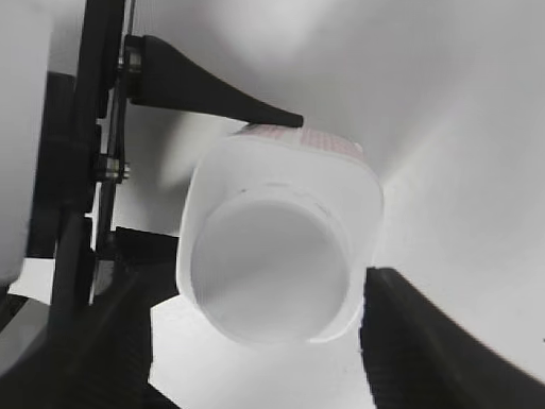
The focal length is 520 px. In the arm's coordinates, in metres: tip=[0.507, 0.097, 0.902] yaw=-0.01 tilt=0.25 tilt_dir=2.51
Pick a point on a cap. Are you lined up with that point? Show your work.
Cap: at (275, 268)
Where the gripper would land: (259, 303)
Offset right in the picture: about 0.004 m
Offset up in the picture: about 0.008 m
Picture right, in the arm's axes = (cos(yaw), sin(yaw)) = (cos(-0.01), sin(-0.01)) = (1.000, -0.010)
Picture up, in the arm's axes = (-sin(yaw), cos(yaw)) = (0.010, 1.000)
Move = offset right * picture right + offset up * picture up = 0.004 * (1.000, -0.010) + 0.008 * (0.010, 1.000) = (0.004, 0.008) m
New position = tip + move = (0.507, 0.097) + (0.004, 0.008) = (0.511, 0.105) m
Length of the move = sqrt(0.004^2 + 0.008^2) = 0.009 m
Lined up (within 0.02 m)? 0.009 < 0.02, so yes
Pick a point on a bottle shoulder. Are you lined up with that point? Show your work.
Bottle shoulder: at (344, 187)
Where the gripper would land: (259, 303)
Offset right in the picture: about 0.019 m
Offset up in the picture: about 0.021 m
Picture right, in the arm's axes = (cos(yaw), sin(yaw)) = (cos(-0.01), sin(-0.01)) = (1.000, -0.010)
Picture up, in the arm's axes = (-sin(yaw), cos(yaw)) = (0.010, 1.000)
Move = offset right * picture right + offset up * picture up = 0.019 * (1.000, -0.010) + 0.021 * (0.010, 1.000) = (0.019, 0.021) m
New position = tip + move = (0.507, 0.097) + (0.019, 0.021) = (0.526, 0.118) m
Length of the move = sqrt(0.019^2 + 0.021^2) = 0.028 m
Lined up (within 0.02 m)? 0.028 >= 0.02, so no
